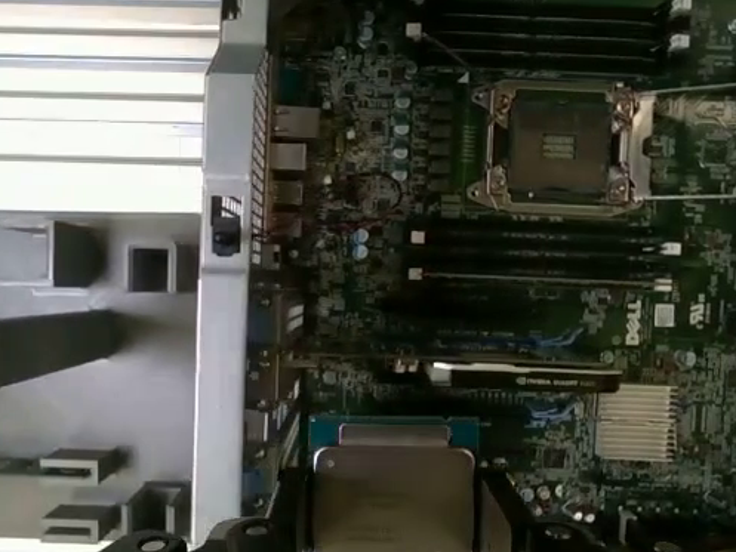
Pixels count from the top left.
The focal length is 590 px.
(1) So is the spot at (166, 460) further from the camera than 20 cm, would you say? (Y/N)
Solution: Y.
(2) What's the depth of the spot at (631, 172) in this frame? Answer in a sentence.
Solution: I'd estimate 34.1 cm.
(3) Which one is deeper in the image, the spot at (231, 77) or the spot at (77, 514)? Answer in a sentence.
Solution: That would be the spot at (77, 514).
